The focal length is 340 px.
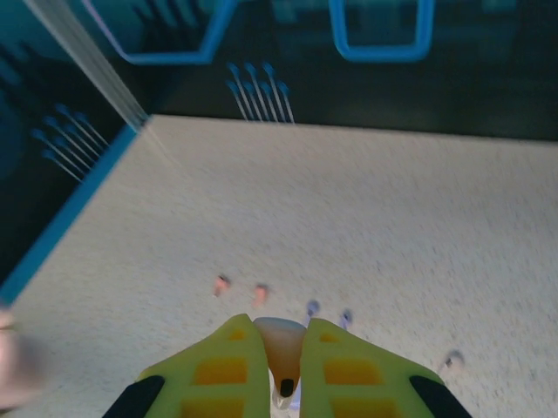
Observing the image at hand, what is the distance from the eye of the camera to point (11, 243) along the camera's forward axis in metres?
0.67

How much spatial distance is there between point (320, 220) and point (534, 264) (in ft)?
0.94

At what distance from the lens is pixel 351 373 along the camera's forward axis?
7.2 cm

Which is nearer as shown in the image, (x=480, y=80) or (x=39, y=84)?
(x=480, y=80)

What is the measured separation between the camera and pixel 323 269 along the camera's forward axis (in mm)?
498

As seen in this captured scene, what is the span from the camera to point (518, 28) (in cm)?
40.9

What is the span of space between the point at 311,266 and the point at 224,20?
0.42 metres

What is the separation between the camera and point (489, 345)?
0.39m

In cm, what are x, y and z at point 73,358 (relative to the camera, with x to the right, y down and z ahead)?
(-32.1, 22.7, 52.5)

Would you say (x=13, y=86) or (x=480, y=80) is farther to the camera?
(x=13, y=86)

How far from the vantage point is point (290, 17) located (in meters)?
0.51

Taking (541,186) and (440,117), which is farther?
(440,117)

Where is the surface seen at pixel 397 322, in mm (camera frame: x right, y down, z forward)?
(149, 140, 432)

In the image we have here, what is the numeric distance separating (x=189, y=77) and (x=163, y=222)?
302mm

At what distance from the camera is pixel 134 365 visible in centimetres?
49.3

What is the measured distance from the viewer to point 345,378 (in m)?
0.07

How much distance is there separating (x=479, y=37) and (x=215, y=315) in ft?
1.70
